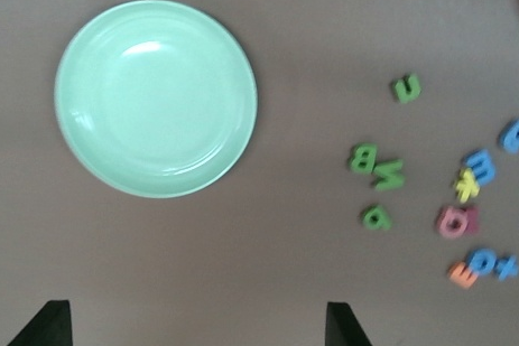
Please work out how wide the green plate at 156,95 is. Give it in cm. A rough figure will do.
~20 centimeters
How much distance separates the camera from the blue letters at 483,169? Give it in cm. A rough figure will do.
~49 centimeters
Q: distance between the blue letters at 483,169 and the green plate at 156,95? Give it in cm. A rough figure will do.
~37 centimeters
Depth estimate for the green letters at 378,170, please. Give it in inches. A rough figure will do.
~19 inches
